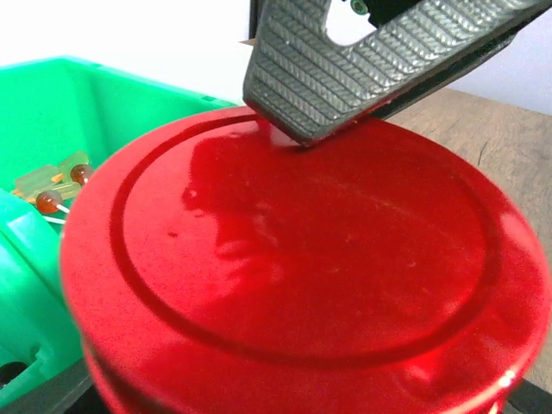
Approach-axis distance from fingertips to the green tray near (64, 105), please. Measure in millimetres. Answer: 165 millimetres
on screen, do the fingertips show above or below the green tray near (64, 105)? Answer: below
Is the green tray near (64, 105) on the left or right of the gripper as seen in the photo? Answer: left
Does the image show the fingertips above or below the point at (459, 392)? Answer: above
